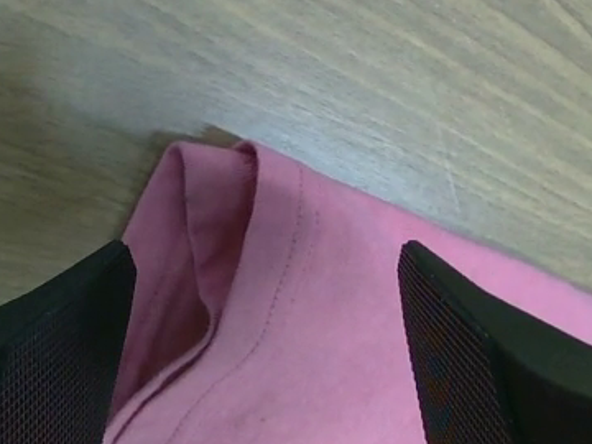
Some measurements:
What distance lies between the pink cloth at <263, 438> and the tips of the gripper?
around 3.1 in

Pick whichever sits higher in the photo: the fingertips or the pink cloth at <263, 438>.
the fingertips

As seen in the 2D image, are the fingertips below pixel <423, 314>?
no

